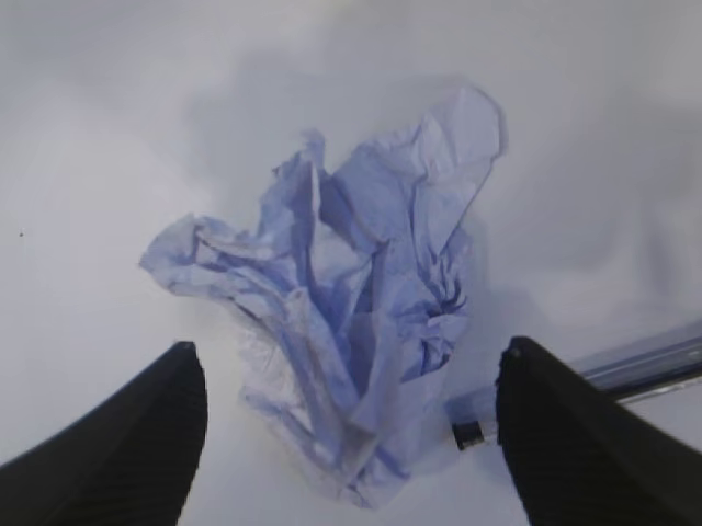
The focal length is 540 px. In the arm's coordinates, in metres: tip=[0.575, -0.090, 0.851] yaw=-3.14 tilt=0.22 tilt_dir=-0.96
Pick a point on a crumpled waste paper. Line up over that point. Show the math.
Crumpled waste paper: pixel (351, 318)
Going straight down, the gripper lands at: (348, 355)
Gap right in the picture ≈ 0.000 m
Gap up in the picture ≈ 0.007 m
Picture right, in the arm's axes = (cos(yaw), sin(yaw)) = (cos(-3.14), sin(-3.14)) = (-1.000, -0.002)
Picture up, in the arm's axes = (-sin(yaw), cos(yaw)) = (0.002, -1.000)
Move = gap right · picture right + gap up · picture up = 0.000 · (-1.000, -0.002) + 0.007 · (0.002, -1.000) = (0.000, -0.007) m
Target = tip + move = (0.575, -0.090) + (0.000, -0.007) = (0.575, -0.097) m
Length of the move = √(0.000² + (-0.007)²) = 0.007 m
Already lined up (within 0.02 m)? 0.007 < 0.02, so yes
